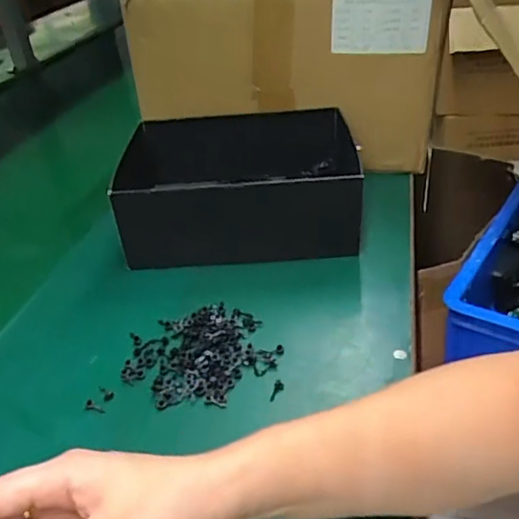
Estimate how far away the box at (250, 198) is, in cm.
58.0
